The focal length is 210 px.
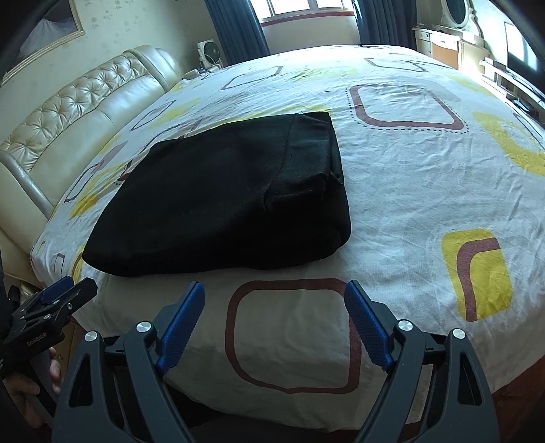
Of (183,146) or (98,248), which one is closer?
(98,248)

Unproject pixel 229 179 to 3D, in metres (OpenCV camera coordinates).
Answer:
(-0.042, -0.046, 0.182)

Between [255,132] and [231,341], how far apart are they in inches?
8.47

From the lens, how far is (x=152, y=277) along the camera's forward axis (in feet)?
0.621

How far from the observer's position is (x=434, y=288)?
120mm

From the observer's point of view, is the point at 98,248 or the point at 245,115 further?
the point at 245,115

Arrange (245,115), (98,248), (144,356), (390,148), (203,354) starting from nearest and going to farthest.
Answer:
1. (144,356)
2. (203,354)
3. (98,248)
4. (390,148)
5. (245,115)

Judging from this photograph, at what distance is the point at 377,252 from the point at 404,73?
67.3 centimetres

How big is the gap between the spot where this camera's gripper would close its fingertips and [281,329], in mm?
35

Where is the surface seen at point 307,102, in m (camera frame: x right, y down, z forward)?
(0.064, -0.255, 0.360)

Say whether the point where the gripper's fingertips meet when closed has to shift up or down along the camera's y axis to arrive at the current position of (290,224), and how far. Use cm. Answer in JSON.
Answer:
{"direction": "up", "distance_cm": 4.0}

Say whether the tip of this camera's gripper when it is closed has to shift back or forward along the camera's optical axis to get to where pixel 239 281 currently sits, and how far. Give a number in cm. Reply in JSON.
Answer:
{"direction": "forward", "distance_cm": 3.8}

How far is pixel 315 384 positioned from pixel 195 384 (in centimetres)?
10.4

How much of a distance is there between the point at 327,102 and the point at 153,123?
724mm

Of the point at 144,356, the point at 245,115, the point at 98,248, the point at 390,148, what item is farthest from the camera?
the point at 245,115

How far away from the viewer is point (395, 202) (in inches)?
6.94

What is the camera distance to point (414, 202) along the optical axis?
0.558ft

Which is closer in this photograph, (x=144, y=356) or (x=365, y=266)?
(x=144, y=356)

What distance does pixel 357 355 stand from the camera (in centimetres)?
11.2

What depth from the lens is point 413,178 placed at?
187 millimetres

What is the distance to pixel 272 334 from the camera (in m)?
0.137

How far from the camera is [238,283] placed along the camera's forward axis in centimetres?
16.7

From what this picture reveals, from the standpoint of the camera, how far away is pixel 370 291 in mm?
137

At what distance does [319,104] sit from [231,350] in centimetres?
41.2

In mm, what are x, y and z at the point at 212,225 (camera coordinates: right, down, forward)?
(-46, -4, 150)

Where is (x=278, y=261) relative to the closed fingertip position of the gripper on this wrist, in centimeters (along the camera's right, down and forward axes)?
(0.1, -1.3, 3.4)

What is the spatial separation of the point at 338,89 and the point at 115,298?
1.837 feet
